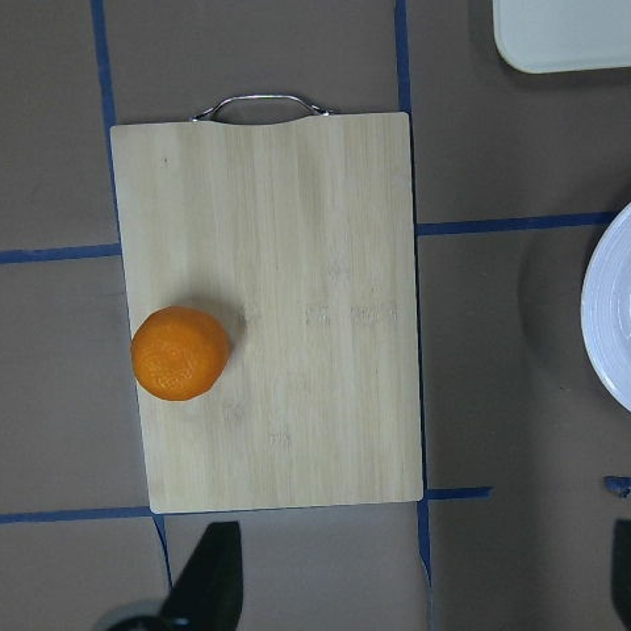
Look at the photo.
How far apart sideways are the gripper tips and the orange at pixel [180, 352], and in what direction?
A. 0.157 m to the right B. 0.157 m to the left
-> B
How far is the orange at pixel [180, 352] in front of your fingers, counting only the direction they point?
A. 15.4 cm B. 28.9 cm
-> B
